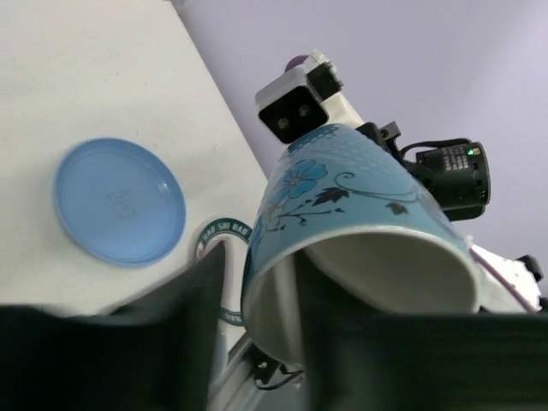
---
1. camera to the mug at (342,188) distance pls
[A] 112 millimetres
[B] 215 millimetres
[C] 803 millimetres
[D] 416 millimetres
A
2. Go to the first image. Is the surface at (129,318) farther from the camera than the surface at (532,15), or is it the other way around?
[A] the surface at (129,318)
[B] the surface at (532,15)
B
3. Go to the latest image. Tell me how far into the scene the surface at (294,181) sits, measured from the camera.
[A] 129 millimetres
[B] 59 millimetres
A
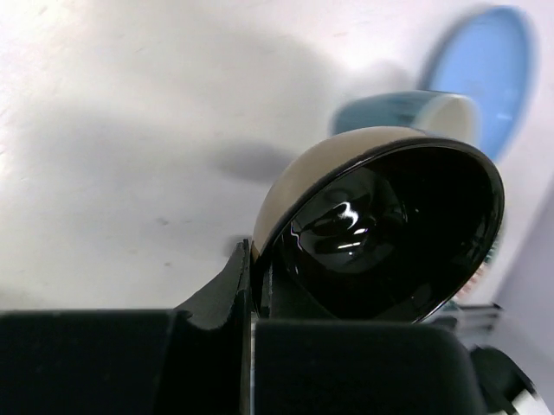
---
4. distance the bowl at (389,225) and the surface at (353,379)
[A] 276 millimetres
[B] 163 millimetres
B
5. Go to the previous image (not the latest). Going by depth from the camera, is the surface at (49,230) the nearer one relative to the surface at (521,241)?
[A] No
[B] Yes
B
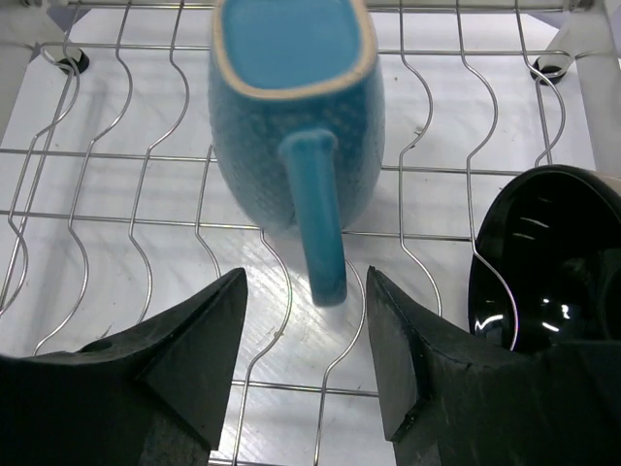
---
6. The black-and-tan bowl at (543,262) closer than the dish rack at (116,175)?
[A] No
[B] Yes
B
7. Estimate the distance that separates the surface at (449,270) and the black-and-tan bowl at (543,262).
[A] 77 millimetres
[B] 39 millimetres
A
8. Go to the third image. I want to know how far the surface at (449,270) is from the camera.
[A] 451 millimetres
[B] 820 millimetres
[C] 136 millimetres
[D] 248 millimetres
D
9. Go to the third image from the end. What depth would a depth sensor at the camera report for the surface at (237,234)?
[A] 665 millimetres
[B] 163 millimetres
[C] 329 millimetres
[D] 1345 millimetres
A
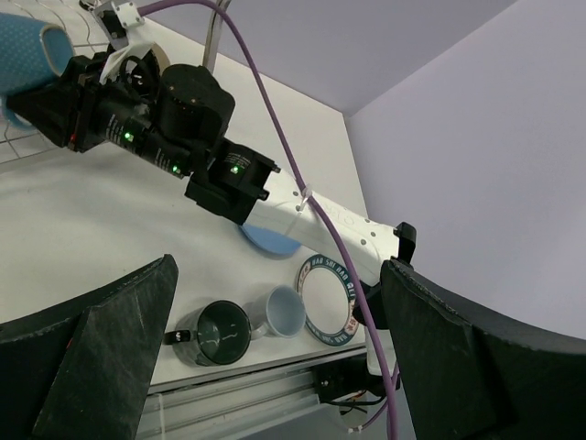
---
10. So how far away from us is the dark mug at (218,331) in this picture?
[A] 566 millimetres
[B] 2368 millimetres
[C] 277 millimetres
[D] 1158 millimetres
A
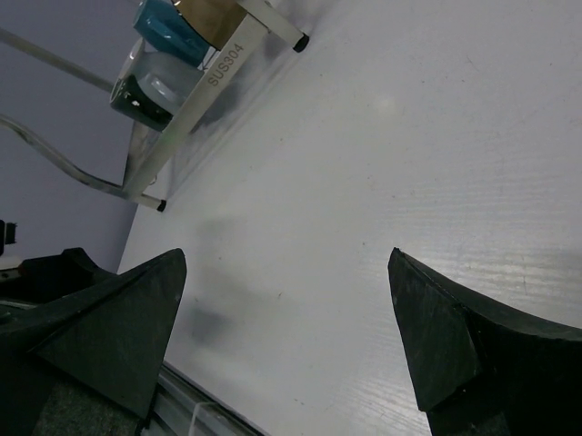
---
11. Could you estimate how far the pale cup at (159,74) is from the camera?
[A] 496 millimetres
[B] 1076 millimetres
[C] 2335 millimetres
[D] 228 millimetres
A
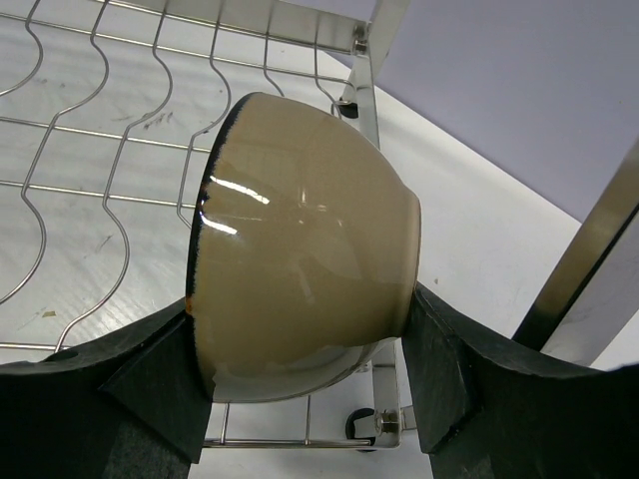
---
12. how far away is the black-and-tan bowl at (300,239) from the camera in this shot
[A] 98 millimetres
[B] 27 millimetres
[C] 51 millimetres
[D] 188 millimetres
A
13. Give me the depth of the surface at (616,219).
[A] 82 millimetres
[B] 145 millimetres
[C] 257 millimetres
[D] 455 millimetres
A
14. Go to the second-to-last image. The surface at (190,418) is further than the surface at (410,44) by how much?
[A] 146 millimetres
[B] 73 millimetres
B
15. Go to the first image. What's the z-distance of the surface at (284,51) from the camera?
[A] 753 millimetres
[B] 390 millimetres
A
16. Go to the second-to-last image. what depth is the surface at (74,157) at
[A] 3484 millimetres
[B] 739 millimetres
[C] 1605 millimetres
B
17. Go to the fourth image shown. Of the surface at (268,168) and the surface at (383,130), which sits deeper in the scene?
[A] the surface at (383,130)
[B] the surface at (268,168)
A
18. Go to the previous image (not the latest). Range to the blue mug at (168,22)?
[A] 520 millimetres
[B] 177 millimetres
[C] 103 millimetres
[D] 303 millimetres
A
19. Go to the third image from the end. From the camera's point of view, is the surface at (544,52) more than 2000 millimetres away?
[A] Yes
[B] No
B
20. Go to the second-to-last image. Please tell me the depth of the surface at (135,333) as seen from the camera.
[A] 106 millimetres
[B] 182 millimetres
A
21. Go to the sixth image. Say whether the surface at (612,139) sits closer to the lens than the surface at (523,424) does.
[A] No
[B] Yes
A
